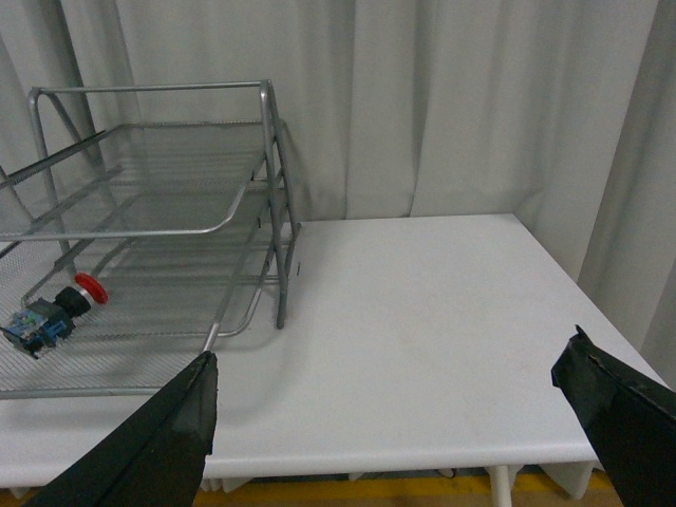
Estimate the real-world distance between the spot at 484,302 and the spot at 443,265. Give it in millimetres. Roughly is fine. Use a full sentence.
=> A string stretched from the spot at 484,302 to the spot at 443,265 would measure 98 mm.
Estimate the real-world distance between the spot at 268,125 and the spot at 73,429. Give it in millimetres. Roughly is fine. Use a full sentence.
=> A string stretched from the spot at 268,125 to the spot at 73,429 would measure 371 mm.
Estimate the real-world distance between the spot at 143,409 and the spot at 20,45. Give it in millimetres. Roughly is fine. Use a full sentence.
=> A string stretched from the spot at 143,409 to the spot at 20,45 would measure 709 mm.
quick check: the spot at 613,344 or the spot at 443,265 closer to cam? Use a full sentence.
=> Measured from the camera, the closer of the spot at 613,344 and the spot at 443,265 is the spot at 613,344.
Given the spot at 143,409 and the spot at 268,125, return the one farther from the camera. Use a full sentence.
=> Comparing the spot at 268,125 and the spot at 143,409, the more distant object is the spot at 268,125.
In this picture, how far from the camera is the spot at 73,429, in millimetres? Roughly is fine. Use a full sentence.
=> The spot at 73,429 lies at roughly 393 mm from the camera.
